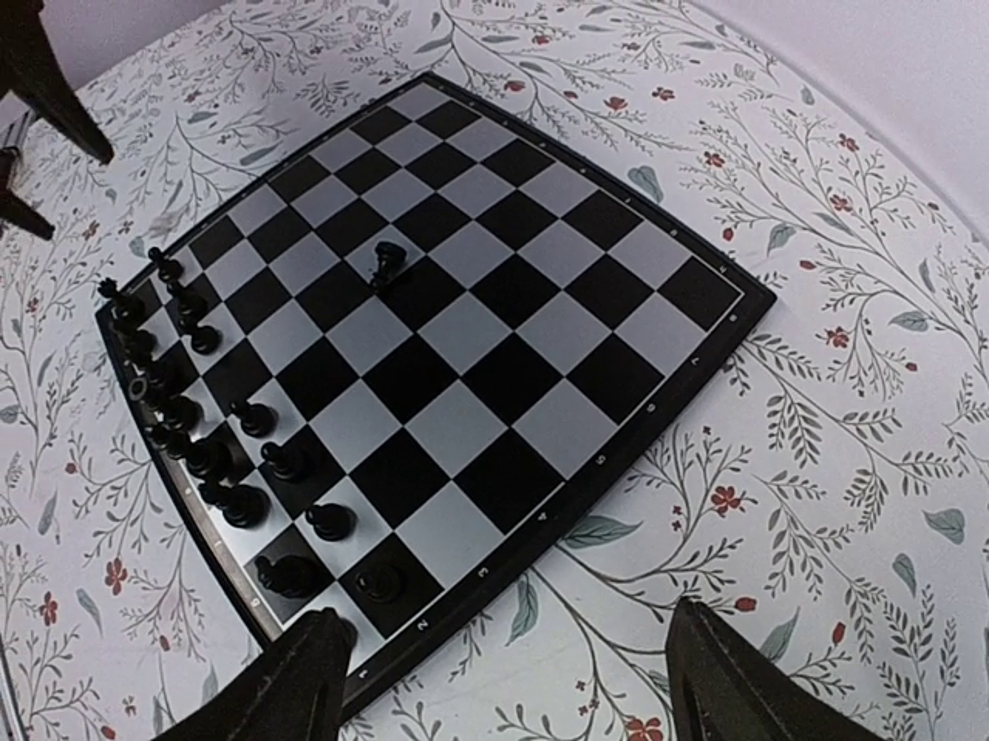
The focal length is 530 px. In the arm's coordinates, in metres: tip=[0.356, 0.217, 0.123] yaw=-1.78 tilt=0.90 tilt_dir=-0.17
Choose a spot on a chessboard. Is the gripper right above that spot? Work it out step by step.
Chessboard: pixel (413, 351)
Spot straight below the gripper: (520, 623)
Offset right in the picture ≈ -0.044 m
Offset up in the picture ≈ 0.117 m
Picture right, in the arm's axes = (cos(yaw), sin(yaw)) = (cos(-1.78), sin(-1.78)) = (-0.208, -0.978)
Picture up, in the arm's axes = (-sin(yaw), cos(yaw)) = (0.978, -0.208)
Move = offset right · picture right + offset up · picture up = -0.044 · (-0.208, -0.978) + 0.117 · (0.978, -0.208) = (0.124, 0.019) m
New position = tip + move = (0.356, 0.217) + (0.124, 0.019) = (0.480, 0.236) m
Distance to move = √(0.124² + 0.019²) = 0.125 m
Lined up (within 0.02 m)? 0.125 ≥ 0.02, so no
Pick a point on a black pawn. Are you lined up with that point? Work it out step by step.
Black pawn: pixel (331, 521)
Spot straight below the gripper: (520, 623)
Offset right in the picture ≈ -0.073 m
Offset up in the picture ≈ 0.039 m
Picture right, in the arm's axes = (cos(yaw), sin(yaw)) = (cos(-1.78), sin(-1.78)) = (-0.208, -0.978)
Picture up, in the arm's axes = (-sin(yaw), cos(yaw)) = (0.978, -0.208)
Move = offset right · picture right + offset up · picture up = -0.073 · (-0.208, -0.978) + 0.039 · (0.978, -0.208) = (0.053, 0.063) m
New position = tip + move = (0.356, 0.217) + (0.053, 0.063) = (0.409, 0.280) m
Distance to move = √(0.053² + 0.063²) = 0.082 m
Lined up (within 0.02 m)? 0.082 ≥ 0.02, so no
